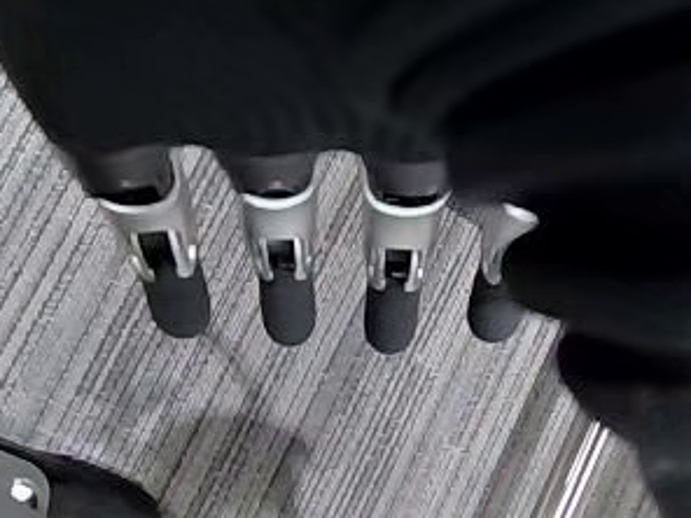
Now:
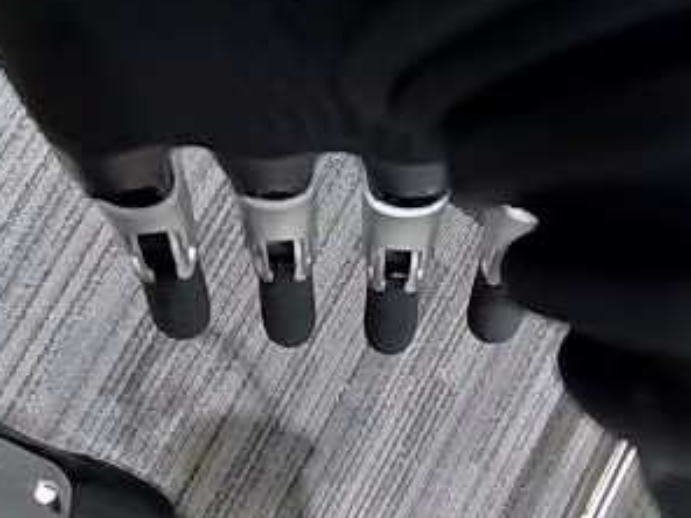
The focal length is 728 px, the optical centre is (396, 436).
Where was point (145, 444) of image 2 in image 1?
[126, 442]
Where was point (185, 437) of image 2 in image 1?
[165, 433]
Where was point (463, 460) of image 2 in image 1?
[443, 445]
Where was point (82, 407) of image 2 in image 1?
[60, 407]
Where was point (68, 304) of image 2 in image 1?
[40, 305]
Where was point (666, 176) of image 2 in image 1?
on the gripper
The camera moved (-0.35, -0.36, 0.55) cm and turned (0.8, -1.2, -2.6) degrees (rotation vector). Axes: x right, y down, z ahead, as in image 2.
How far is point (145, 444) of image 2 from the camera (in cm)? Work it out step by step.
Match in image 1: (126, 442)
Lens distortion: small
Without the rotation = (126, 442) rotated by (-0.8, 1.2, 2.6) degrees = (143, 440)
Parallax in y = 440 - 444 = -4 px, too small to triangulate
Depth ~ 59.1 cm
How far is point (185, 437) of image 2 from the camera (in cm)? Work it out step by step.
Match in image 1: (165, 433)
Lens distortion: small
Without the rotation = (165, 433) rotated by (-0.8, 1.2, 2.6) degrees = (182, 433)
Parallax in y = 433 - 437 = -4 px, too small to triangulate
Depth ~ 59.8 cm
